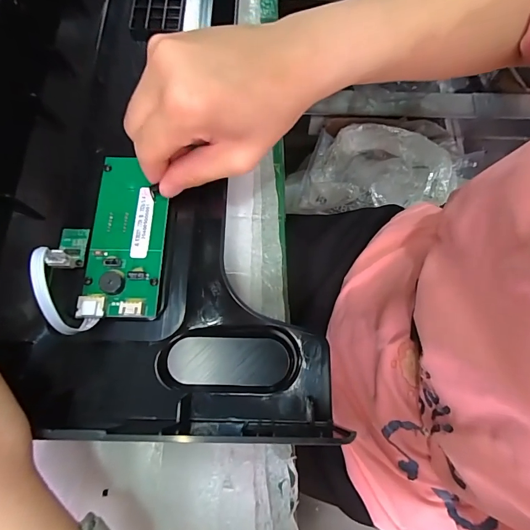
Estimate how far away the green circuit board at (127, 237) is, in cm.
24.1
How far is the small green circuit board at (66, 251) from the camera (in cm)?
23.2
